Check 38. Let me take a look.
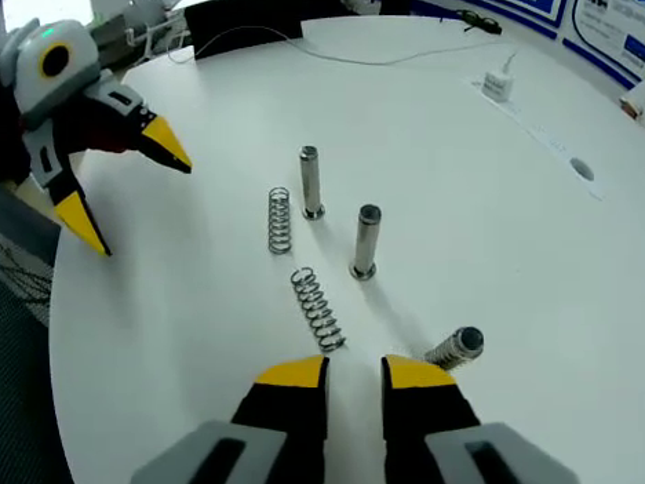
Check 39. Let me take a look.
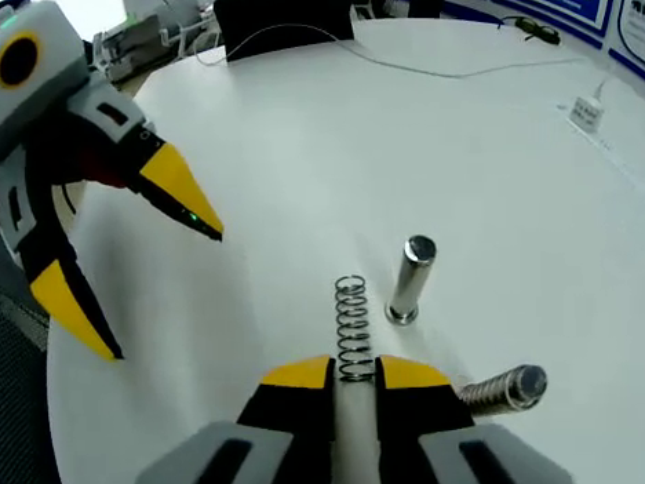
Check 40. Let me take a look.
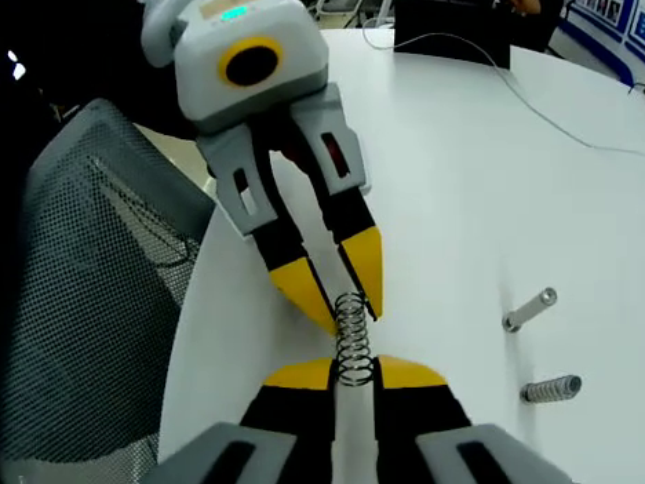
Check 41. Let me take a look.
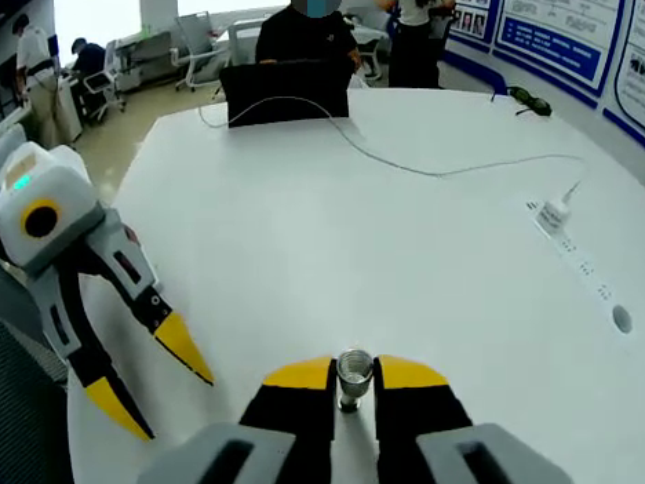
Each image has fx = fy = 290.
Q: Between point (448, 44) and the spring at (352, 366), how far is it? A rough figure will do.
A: 355 centimeters
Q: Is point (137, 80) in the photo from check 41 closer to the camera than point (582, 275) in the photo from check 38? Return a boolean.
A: false
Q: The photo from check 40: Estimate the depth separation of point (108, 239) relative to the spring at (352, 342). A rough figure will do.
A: 7 centimeters
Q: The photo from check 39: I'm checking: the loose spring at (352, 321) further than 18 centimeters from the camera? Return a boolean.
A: false
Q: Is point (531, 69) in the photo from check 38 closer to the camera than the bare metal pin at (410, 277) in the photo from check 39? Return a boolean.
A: false
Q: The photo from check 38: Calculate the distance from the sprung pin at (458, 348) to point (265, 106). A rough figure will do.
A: 32 centimeters
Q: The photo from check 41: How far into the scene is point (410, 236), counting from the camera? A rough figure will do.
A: 30 centimeters
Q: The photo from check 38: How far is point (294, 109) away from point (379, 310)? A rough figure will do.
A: 25 centimeters
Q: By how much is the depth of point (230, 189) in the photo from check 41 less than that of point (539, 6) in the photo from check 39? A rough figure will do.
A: 79 centimeters
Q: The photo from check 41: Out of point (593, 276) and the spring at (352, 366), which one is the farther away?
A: point (593, 276)
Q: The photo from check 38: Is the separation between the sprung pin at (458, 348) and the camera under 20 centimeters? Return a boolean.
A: true
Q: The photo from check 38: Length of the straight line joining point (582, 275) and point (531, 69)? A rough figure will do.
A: 56 centimeters
